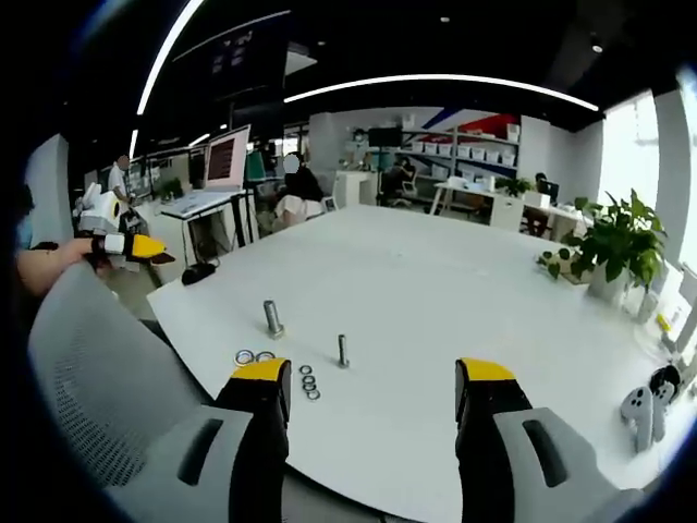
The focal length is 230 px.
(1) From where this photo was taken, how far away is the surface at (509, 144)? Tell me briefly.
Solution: Maybe 3.92 m.
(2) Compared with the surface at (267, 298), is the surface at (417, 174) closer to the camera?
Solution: no
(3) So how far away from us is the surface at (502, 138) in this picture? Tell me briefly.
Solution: Somewhere near 3.99 m.
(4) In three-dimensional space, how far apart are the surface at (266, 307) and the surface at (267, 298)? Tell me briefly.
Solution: Estimated: 0.14 m.
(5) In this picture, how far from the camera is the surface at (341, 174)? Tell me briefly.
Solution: Somewhere near 3.51 m.
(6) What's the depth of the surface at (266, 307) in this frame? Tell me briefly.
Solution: Looks like 0.34 m.
